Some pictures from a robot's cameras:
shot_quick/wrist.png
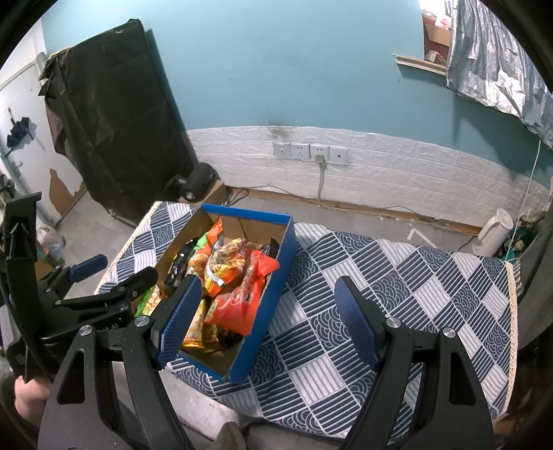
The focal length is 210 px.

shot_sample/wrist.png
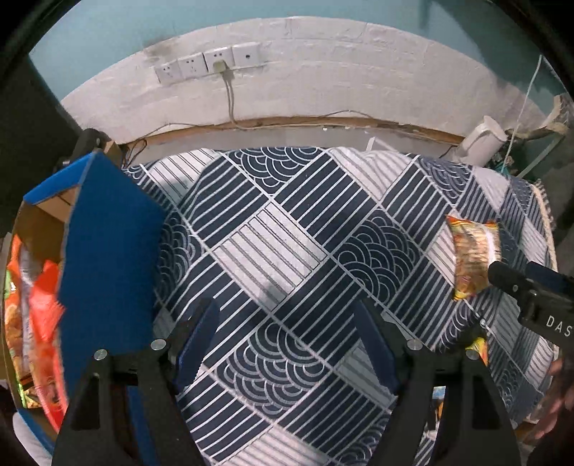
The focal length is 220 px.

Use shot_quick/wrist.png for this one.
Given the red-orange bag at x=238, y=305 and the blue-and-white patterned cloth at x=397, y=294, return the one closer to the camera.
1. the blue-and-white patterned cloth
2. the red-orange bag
2
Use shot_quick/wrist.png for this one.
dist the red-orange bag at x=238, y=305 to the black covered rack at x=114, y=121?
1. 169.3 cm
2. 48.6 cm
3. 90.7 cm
3
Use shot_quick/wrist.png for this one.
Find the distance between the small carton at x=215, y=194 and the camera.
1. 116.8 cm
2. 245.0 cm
1
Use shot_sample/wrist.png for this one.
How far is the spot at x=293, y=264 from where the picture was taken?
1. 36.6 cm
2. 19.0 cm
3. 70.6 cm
2
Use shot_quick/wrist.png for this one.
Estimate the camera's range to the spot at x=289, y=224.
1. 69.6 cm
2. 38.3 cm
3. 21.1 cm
2
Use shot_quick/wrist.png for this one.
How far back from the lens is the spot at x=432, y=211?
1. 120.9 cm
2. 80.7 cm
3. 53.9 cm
2
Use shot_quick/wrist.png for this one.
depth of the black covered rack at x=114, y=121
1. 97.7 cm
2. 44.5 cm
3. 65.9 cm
3
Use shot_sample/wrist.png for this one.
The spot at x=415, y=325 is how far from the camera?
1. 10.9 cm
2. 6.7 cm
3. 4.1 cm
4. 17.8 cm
4
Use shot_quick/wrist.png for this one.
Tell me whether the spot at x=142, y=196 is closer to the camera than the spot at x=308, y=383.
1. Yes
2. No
2
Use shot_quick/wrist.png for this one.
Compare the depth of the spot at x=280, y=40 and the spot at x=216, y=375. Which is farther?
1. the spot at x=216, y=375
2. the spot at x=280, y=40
2
